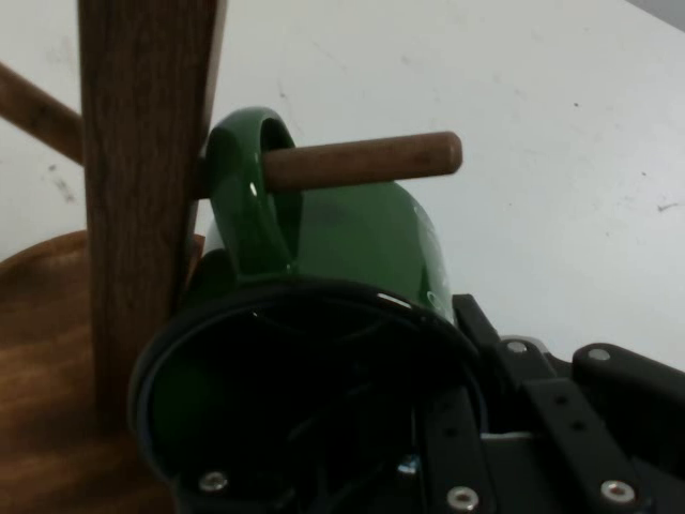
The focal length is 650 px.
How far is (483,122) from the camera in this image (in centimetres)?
43.3

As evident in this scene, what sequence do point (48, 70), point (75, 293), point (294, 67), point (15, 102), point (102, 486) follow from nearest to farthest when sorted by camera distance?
1. point (15, 102)
2. point (102, 486)
3. point (75, 293)
4. point (48, 70)
5. point (294, 67)

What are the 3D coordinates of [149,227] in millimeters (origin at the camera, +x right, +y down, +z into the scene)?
(-44, -7, 149)

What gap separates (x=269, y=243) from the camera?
0.14 meters

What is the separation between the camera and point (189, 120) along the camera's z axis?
0.417 feet

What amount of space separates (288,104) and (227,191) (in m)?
0.25

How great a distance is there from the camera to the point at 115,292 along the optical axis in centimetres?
16.8

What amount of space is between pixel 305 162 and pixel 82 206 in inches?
7.53

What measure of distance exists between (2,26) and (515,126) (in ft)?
1.03

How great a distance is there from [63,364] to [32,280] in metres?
0.04

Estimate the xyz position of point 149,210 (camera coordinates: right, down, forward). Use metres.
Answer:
(-0.043, -0.010, 0.145)

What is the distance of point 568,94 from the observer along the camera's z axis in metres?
0.49

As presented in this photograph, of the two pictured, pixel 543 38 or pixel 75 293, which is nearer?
pixel 75 293

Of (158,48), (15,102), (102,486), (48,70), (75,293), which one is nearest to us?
(158,48)

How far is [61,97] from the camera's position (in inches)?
13.02

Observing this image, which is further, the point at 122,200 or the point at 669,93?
the point at 669,93

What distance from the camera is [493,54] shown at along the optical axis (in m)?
0.48

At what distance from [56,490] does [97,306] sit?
0.266ft

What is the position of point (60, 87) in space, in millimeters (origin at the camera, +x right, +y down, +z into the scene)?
(-145, -87, 335)

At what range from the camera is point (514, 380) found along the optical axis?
0.441 ft

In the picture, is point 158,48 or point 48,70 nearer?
point 158,48

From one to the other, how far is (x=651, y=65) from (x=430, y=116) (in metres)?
0.25

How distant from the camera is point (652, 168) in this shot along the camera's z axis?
1.525 ft
